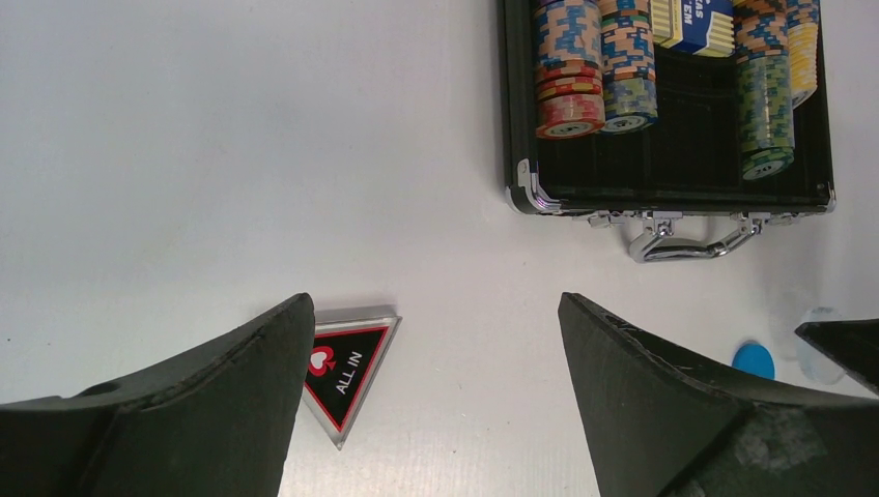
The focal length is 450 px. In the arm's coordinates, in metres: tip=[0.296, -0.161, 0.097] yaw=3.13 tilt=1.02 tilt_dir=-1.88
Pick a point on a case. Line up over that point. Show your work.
Case: at (657, 175)
Going straight down, the gripper lands at: (362, 295)
Offset right in the picture ≈ 0.200 m
Offset up in the picture ≈ 0.079 m
Picture right, in the arm's axes = (cos(yaw), sin(yaw)) = (cos(3.13), sin(3.13)) = (-1.000, 0.012)
Picture up, in the arm's axes = (-sin(yaw), cos(yaw)) = (-0.012, -1.000)
Move = offset right · picture right + offset up · picture up = 0.200 · (-1.000, 0.012) + 0.079 · (-0.012, -1.000) = (-0.201, -0.077) m
Goal = tip + move = (0.296, -0.161) + (-0.201, -0.077) = (0.095, -0.238) m
Length of the move = √((-0.201)² + (-0.077)²) = 0.215 m
Lined up before moving (within 0.02 m)? 0.215 ≥ 0.02, so no
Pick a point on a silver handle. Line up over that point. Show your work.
Silver handle: at (651, 245)
Going straight down, the gripper lands at: (362, 295)
Offset right in the picture ≈ 0.188 m
Offset up in the picture ≈ 0.030 m
Picture right, in the arm's axes = (cos(yaw), sin(yaw)) = (cos(3.13), sin(3.13)) = (-1.000, 0.012)
Picture up, in the arm's axes = (-sin(yaw), cos(yaw)) = (-0.012, -1.000)
Move = offset right · picture right + offset up · picture up = 0.188 · (-1.000, 0.012) + 0.030 · (-0.012, -1.000) = (-0.188, -0.028) m
Goal = tip + move = (0.296, -0.161) + (-0.188, -0.028) = (0.108, -0.189) m
Length of the move = √((-0.188)² + (-0.028)²) = 0.190 m
Lined up before moving (within 0.02 m)? 0.190 ≥ 0.02, so no
